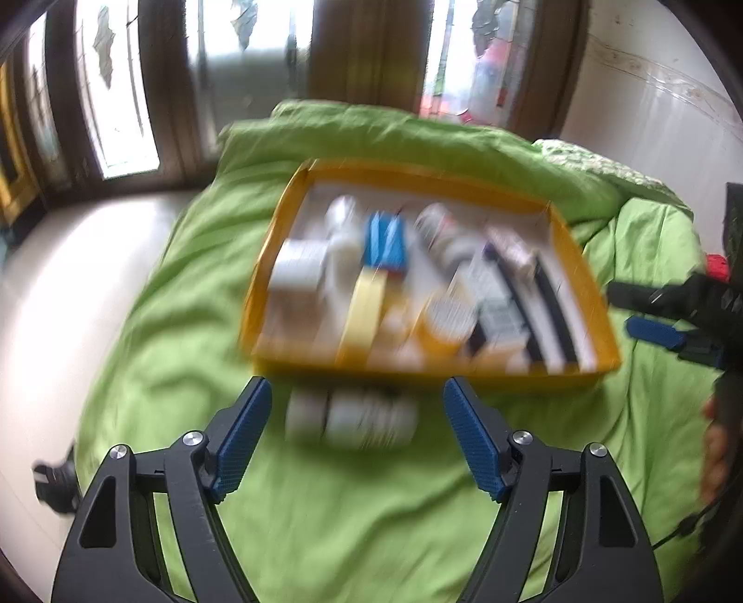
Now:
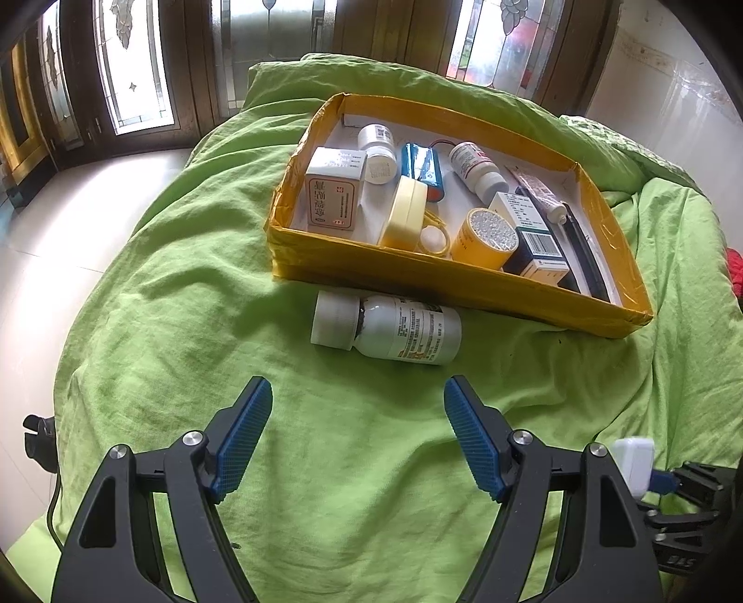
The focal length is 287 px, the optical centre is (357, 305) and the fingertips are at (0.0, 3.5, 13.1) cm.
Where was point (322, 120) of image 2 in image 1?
[289, 200]
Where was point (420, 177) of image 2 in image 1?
[383, 261]
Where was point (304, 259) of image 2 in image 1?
[276, 365]
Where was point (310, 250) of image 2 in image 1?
[279, 361]
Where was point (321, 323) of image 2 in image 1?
[292, 424]
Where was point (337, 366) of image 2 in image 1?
[311, 452]
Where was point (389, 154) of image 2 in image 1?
[352, 239]
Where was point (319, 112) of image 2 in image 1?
[286, 191]
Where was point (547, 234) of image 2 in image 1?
[508, 302]
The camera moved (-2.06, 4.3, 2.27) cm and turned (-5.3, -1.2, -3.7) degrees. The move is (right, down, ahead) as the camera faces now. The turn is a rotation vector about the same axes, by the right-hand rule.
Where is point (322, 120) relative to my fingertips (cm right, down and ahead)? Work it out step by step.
In image 1: (289, 200)
Lens distortion: too large to triangulate
Depth ≈ 21.5 cm
Right of the camera ≈ -3.2 cm
Down from the camera ≈ -16.4 cm
Offset = (right, down, depth) − fingertips = (-3.2, -16.4, 21.5) − (0.0, 3.5, 13.1) = (-3.2, -19.9, 8.4) cm
Between the fingers? no
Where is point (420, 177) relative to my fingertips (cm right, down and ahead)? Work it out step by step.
In image 1: (383, 261)
Lens distortion: too large to triangulate
Depth ≈ 20.9 cm
Right of the camera ≈ 5.0 cm
Down from the camera ≈ -10.2 cm
Offset = (right, down, depth) − fingertips = (5.0, -10.2, 20.9) − (0.0, 3.5, 13.1) = (5.0, -13.7, 7.8) cm
Between the fingers? no
